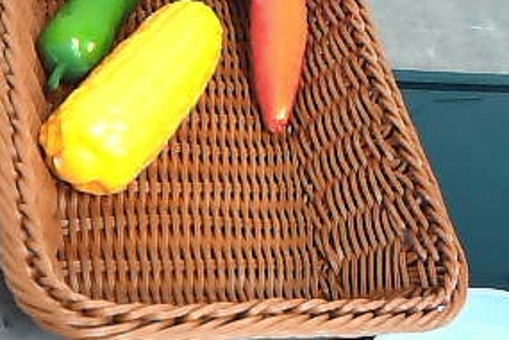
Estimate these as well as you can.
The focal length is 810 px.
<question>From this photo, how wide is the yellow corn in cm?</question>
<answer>About 4.2 centimetres.</answer>
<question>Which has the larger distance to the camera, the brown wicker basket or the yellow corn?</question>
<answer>The brown wicker basket.</answer>
